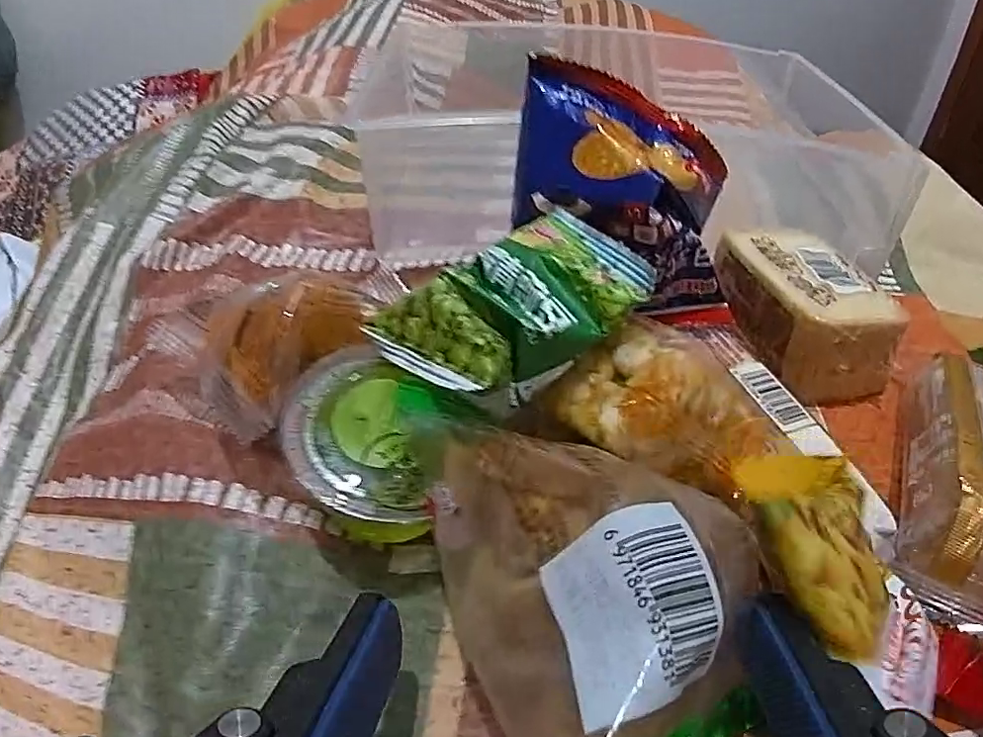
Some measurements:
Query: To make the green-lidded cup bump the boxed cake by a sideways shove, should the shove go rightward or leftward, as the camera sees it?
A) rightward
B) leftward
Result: A
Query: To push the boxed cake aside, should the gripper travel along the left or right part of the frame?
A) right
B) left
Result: A
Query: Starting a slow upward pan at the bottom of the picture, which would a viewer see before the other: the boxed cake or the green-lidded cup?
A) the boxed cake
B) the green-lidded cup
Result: B
